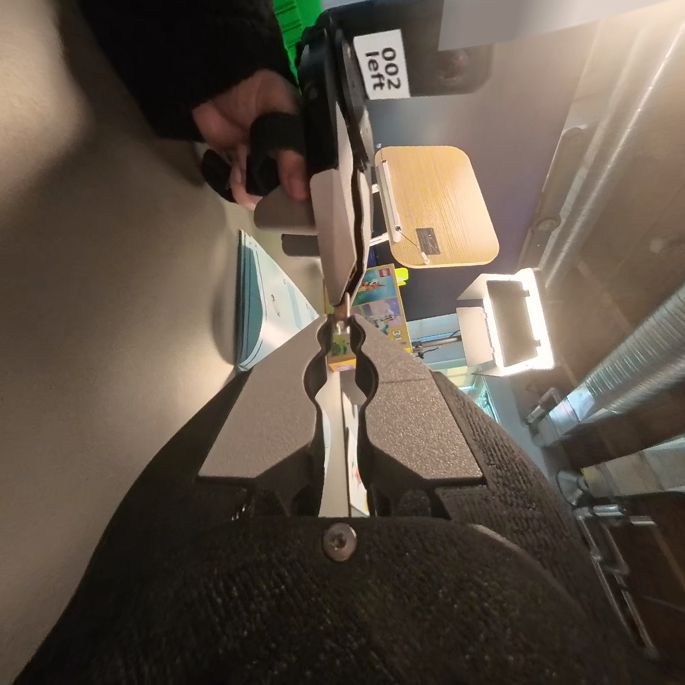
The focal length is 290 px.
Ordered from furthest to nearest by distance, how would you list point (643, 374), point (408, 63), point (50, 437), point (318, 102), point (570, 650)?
point (643, 374) > point (408, 63) > point (318, 102) > point (50, 437) > point (570, 650)

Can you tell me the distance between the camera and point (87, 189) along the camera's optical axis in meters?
0.122

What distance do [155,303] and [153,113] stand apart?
0.369 feet

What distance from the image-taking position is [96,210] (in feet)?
0.408

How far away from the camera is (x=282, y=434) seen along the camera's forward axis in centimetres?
7.4

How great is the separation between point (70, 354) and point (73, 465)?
39 millimetres

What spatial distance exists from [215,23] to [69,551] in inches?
9.43

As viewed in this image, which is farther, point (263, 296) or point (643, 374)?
point (643, 374)

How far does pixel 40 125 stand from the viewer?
10.8cm

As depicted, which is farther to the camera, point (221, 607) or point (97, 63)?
point (97, 63)

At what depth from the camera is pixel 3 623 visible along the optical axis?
0.252 feet

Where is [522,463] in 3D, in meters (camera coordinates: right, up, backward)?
(0.042, -0.028, -0.067)

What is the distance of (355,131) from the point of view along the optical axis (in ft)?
0.573

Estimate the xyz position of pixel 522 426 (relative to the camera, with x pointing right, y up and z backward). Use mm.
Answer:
(2947, -1373, -4696)

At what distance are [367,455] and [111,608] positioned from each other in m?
0.052

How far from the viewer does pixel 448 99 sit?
1.269 m

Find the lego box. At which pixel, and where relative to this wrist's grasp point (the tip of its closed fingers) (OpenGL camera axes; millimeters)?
(385, 304), offset (78, 56, -365)

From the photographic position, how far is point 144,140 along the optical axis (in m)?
0.160
